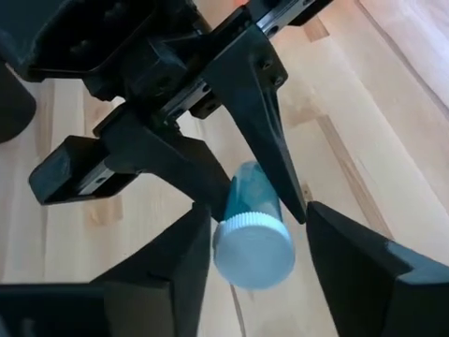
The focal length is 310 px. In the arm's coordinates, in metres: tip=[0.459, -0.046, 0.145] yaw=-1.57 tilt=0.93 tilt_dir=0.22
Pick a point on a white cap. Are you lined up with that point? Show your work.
White cap: pixel (253, 252)
Spot straight below the gripper: (267, 217)
Offset right in the picture ≈ -0.004 m
Offset up in the picture ≈ -0.014 m
Picture right, in the arm's axes = (cos(yaw), sin(yaw)) = (cos(-1.57), sin(-1.57)) = (0.001, -1.000)
Picture up, in the arm's axes = (-sin(yaw), cos(yaw)) = (1.000, 0.001)
Move = offset right · picture right + offset up · picture up = -0.004 · (0.001, -1.000) + (-0.014) · (1.000, 0.001) = (-0.014, 0.004) m
Goal = tip + move = (0.459, -0.046) + (-0.014, 0.004) = (0.445, -0.042) m
Distance to move = √((-0.014)² + 0.004²) = 0.015 m
Lined up (within 0.02 m)? 0.015 < 0.02, so yes
